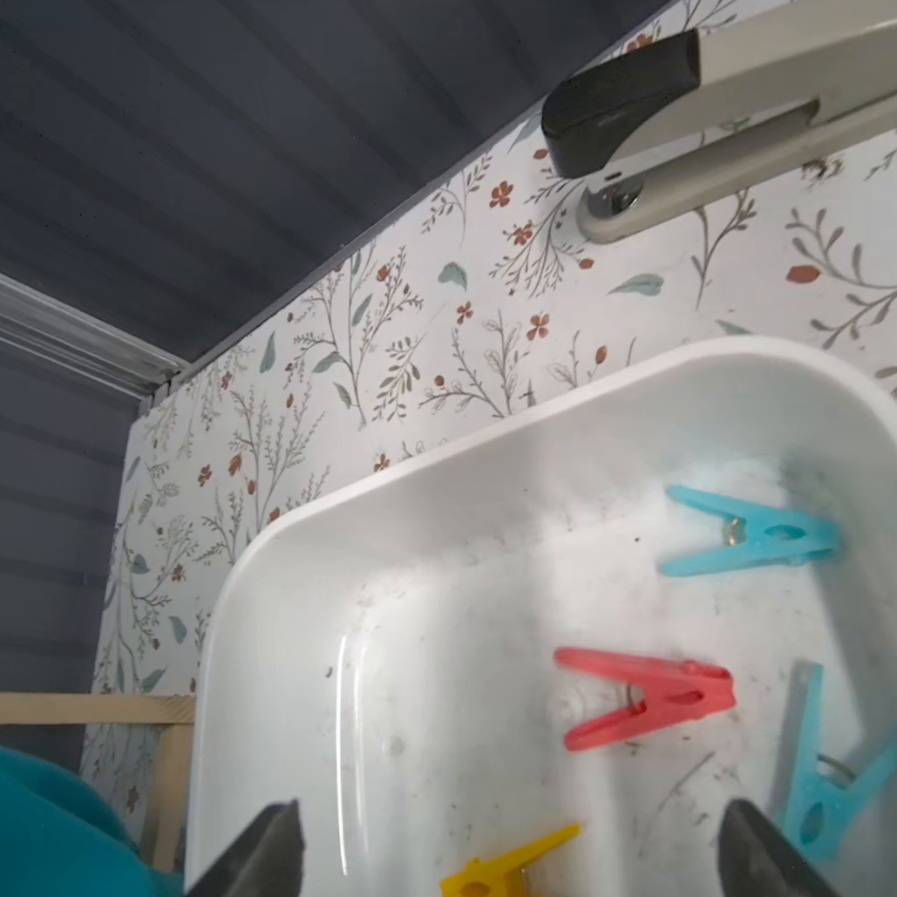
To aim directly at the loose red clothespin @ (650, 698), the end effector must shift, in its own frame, down.
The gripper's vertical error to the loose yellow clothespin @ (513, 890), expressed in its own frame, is 0.12 m down.
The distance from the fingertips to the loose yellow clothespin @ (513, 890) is 0.13 m.
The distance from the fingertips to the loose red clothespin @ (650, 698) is 0.12 m.
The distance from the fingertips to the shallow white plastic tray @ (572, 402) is 0.12 m.
